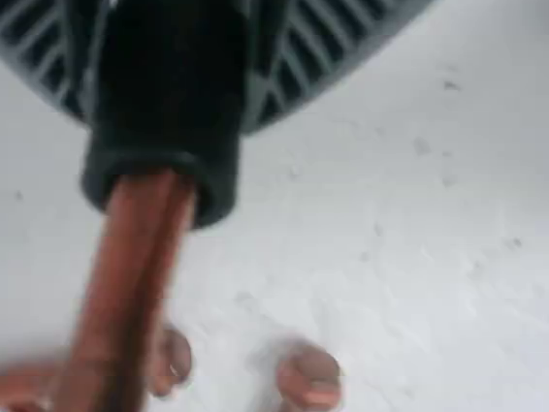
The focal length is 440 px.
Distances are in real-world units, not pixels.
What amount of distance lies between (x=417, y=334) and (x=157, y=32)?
0.17 m

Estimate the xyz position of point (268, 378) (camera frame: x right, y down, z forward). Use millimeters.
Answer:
(-3, 77, 199)

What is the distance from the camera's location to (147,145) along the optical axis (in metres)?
0.08

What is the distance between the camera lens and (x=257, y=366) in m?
0.20

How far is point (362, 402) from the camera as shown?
0.634ft

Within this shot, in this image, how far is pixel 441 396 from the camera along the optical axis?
0.19 m

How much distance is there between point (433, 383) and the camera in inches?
7.70

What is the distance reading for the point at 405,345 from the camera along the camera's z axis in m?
0.20

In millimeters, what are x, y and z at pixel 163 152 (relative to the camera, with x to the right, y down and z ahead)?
(-21, -10, 81)

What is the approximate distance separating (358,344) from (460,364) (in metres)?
0.04

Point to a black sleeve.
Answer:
(170, 118)

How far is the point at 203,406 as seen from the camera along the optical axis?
195mm

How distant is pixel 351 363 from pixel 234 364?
53 millimetres

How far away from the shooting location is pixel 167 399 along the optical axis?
197 mm

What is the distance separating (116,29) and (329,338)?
160mm

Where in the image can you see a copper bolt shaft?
[131, 303]
